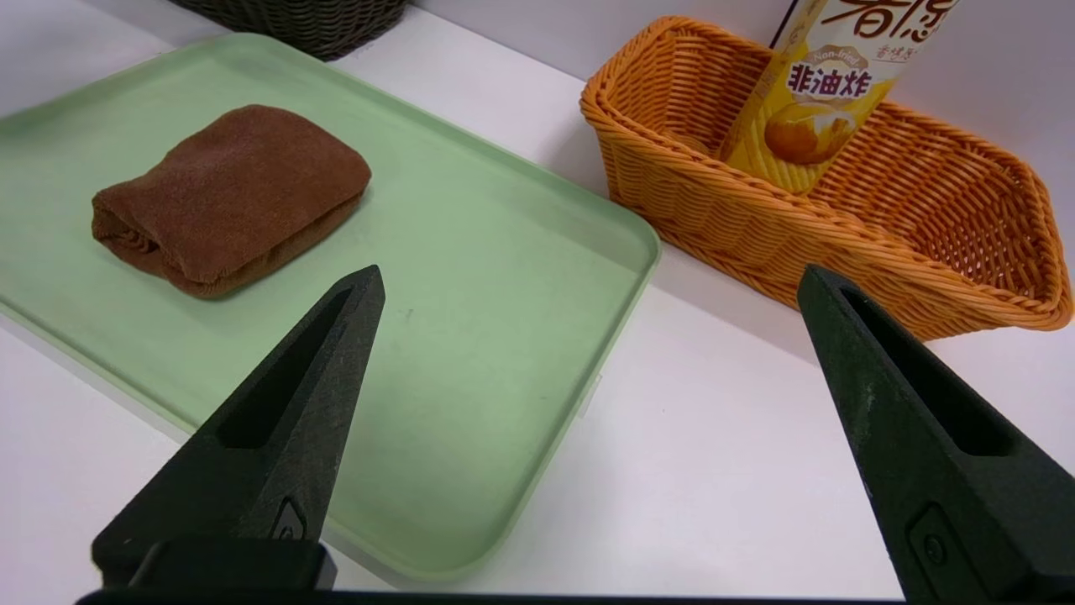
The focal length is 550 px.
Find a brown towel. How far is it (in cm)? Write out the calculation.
Location: (255, 186)
Opposite edges: (132, 264), (335, 138)
Size in the image = sqrt((335 - 132)^2 + (264 - 138)^2) = 239 px
Physical size ≈ 12.6 cm
Depth = focal length * physical size / size in the image = 550 * 12.6 / 239 = 29.0 cm
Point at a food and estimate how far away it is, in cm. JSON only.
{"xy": [849, 44], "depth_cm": 28.1}
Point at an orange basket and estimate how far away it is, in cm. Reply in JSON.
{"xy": [924, 217], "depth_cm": 41.4}
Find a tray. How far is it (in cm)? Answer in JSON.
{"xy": [516, 259], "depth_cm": 34.7}
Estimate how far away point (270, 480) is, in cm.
6.7
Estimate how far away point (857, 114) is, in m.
0.307
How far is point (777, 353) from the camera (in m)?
0.340
